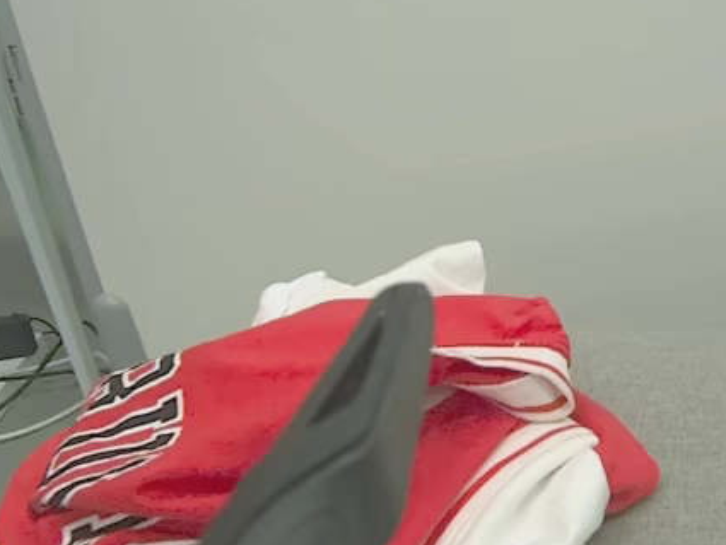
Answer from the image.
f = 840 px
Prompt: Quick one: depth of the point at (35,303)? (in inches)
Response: Around 68.6 in.

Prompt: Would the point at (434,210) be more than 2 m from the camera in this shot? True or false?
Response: False

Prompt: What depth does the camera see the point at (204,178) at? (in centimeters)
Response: That's 90.1 cm.

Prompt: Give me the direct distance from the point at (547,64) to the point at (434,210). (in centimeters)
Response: I'd say 18.2 cm.

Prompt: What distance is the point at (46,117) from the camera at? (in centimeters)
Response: The point at (46,117) sits about 95.0 cm away.

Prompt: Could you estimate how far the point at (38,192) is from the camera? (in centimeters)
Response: The camera is 115.9 cm from the point at (38,192).

